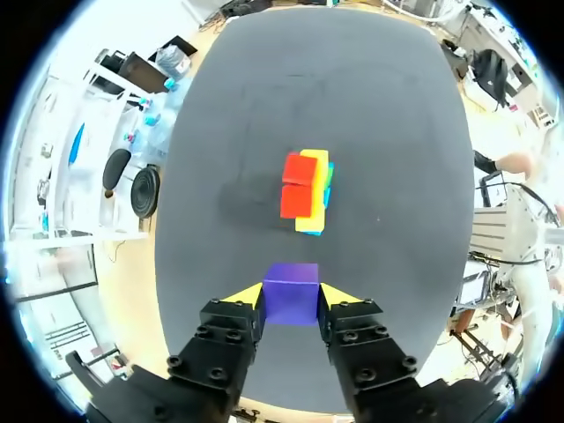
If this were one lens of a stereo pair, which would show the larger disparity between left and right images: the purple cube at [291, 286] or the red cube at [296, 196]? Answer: the purple cube
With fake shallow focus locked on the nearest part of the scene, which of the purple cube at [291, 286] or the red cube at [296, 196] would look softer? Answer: the red cube
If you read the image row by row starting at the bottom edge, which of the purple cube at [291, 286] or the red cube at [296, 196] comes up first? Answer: the purple cube
